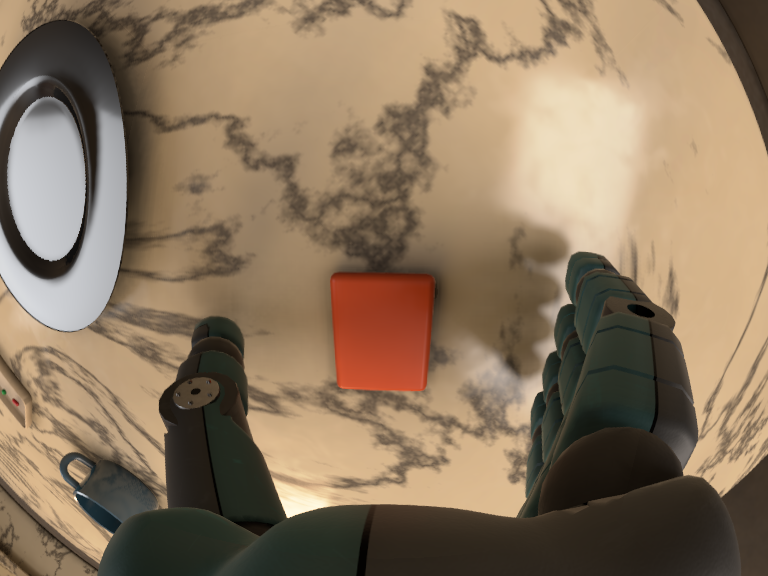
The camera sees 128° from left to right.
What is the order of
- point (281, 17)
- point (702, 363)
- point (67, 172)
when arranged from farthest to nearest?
point (702, 363), point (67, 172), point (281, 17)

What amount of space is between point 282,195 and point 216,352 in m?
0.09

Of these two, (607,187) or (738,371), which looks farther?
(738,371)

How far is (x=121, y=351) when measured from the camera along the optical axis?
214mm

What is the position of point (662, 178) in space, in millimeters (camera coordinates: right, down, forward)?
(166, -65, 151)

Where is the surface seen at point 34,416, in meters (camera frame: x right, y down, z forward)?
(-0.490, 0.180, 0.279)

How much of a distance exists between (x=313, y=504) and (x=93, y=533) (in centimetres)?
73.3

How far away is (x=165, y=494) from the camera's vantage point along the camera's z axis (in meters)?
0.29

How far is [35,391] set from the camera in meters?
0.26

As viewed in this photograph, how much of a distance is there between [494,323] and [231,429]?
0.487 ft

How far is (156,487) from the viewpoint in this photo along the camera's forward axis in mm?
289

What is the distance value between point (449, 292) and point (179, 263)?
161 millimetres

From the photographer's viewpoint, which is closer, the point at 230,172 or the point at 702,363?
the point at 230,172

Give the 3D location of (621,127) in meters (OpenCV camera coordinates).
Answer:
(0.130, -0.088, 0.143)

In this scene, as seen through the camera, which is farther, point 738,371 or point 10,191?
point 738,371

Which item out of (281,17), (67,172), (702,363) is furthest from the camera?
(702,363)

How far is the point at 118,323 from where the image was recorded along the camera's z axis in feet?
0.67

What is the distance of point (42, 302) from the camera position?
18.4 cm

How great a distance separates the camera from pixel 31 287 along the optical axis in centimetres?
18.0

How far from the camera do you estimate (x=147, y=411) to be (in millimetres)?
237

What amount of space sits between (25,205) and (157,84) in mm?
171

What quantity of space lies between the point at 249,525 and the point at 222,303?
15.1cm

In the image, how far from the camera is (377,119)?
15.2 centimetres
